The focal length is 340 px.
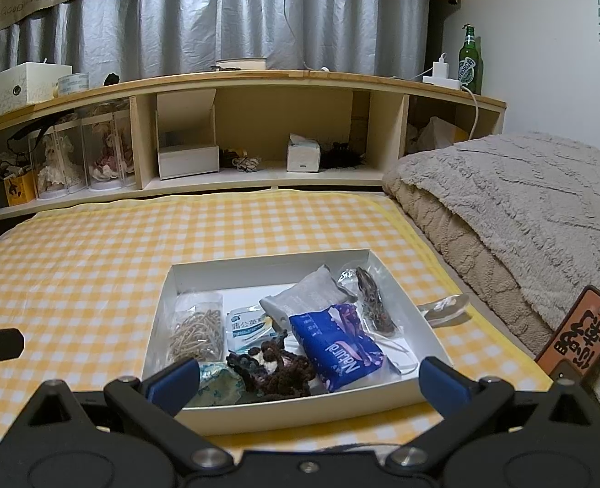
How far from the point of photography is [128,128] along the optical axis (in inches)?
31.66

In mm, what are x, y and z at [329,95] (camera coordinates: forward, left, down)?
(1030, -91, -484)

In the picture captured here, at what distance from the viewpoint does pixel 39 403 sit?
2.46 inches

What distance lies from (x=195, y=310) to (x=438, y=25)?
1.392 m

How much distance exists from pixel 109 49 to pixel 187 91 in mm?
443

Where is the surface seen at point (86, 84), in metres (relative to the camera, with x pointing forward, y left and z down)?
(0.704, 0.566, -0.435)

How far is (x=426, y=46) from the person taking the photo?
114.5 cm

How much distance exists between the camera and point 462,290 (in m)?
0.541

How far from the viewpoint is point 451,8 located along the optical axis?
39.74 inches

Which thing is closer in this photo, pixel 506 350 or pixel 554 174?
pixel 506 350

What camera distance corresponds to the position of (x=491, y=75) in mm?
893

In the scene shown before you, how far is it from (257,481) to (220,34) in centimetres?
118.9

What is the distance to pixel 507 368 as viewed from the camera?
0.351 m

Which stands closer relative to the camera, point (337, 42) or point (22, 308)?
point (22, 308)

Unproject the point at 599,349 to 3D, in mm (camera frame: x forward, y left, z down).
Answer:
(263, -345, 112)

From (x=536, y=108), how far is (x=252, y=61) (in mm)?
797

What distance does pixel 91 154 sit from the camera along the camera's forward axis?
2.791ft

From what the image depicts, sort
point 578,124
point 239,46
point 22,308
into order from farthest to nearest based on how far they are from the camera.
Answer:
point 239,46
point 578,124
point 22,308

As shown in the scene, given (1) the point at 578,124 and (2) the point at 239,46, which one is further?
(2) the point at 239,46

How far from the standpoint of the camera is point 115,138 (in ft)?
2.588

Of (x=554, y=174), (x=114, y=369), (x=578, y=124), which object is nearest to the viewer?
(x=114, y=369)

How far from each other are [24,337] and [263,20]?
3.516 feet

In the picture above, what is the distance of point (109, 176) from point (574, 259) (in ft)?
3.451
